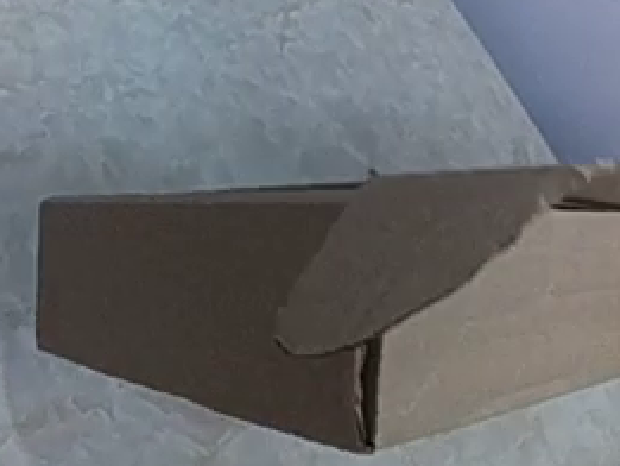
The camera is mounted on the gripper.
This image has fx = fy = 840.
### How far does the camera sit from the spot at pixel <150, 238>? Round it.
27 centimetres

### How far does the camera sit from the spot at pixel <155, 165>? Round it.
51 centimetres

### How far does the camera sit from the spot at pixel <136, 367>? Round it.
28 centimetres

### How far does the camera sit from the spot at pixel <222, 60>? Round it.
60 centimetres

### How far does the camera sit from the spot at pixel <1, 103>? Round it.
45 centimetres

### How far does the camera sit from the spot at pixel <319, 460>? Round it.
47 centimetres

